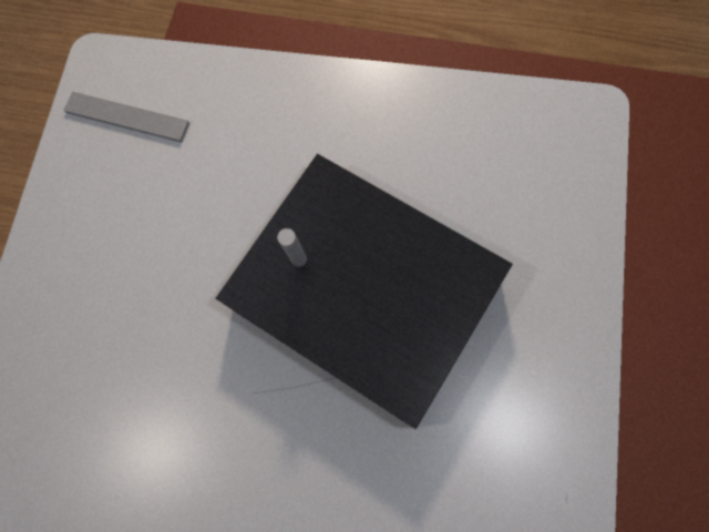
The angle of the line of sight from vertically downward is 16°.
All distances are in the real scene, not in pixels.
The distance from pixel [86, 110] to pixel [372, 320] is 26.0 centimeters.
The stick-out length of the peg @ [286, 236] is 4.1 centimeters.
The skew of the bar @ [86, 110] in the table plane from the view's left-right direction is 17°.
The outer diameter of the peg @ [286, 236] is 0.9 centimeters.
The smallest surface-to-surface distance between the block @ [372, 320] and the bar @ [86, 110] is 10.0 centimeters.
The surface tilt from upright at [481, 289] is 90°.
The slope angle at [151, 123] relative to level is 0°.
